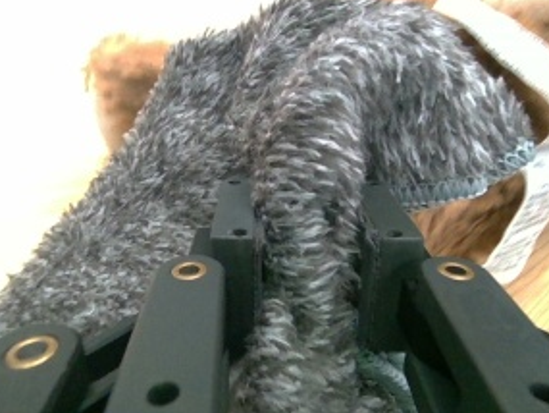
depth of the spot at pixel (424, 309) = 7.2 cm
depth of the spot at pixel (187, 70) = 12.8 cm
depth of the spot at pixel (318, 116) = 8.9 cm
